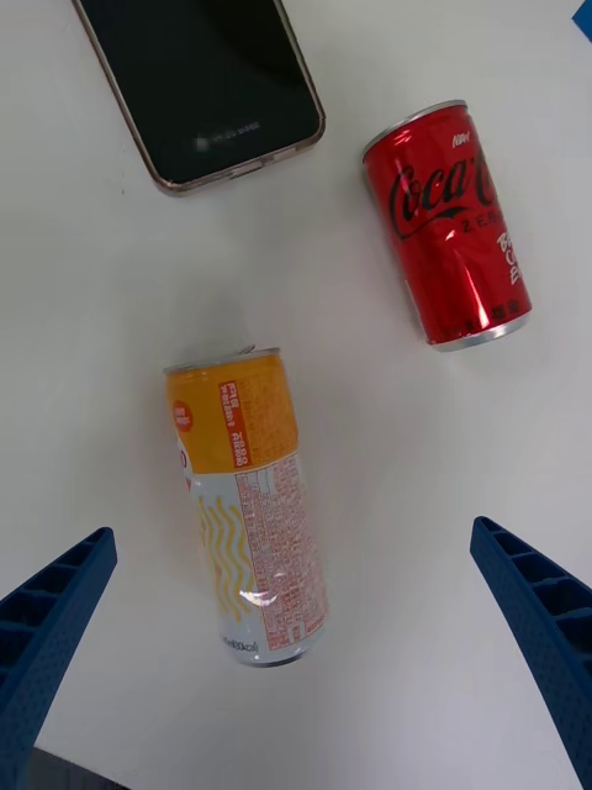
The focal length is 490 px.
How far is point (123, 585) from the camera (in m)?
0.233
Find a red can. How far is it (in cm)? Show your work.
Position in the image: (453, 228)
Edges: (409, 119), (487, 340)
Size in pixels = √((487 − 409)² + (340 − 119)²) = 234 px
True size ≈ 10.4 cm
Distance from the camera = focal length × true size / size in pixels = 490 × 10.4 / 234 = 21.8 cm
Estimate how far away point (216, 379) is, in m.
0.187
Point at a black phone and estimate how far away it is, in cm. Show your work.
Position in the image: (204, 87)
Edges: (118, 103), (293, 35)
Size in pixels = √((293 − 118)² + (103 − 35)²) = 188 px
True size ≈ 7.9 cm
Distance from the camera = focal length × true size / size in pixels = 490 × 7.9 / 188 = 20.6 cm
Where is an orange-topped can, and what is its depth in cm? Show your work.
Position in the image: (247, 512)
Edges: (221, 360), (288, 660)
Size in pixels = √((288 − 221)² + (660 − 360)²) = 307 px
True size ≈ 12.8 cm
Distance from the camera = focal length × true size / size in pixels = 490 × 12.8 / 307 = 20.4 cm
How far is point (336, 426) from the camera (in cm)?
25.6
